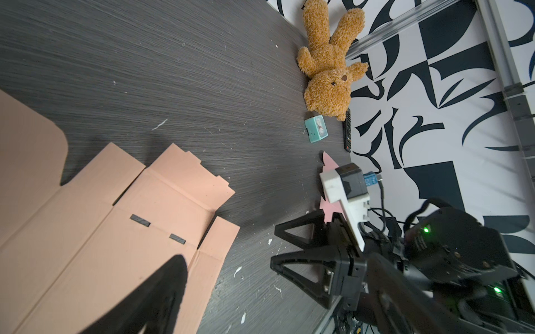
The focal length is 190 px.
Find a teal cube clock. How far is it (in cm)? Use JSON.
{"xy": [315, 124], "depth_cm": 48.8}
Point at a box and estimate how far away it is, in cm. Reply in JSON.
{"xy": [80, 252], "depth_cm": 16.1}
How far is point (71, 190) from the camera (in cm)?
16.3
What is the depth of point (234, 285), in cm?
26.4
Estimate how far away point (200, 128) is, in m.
0.27
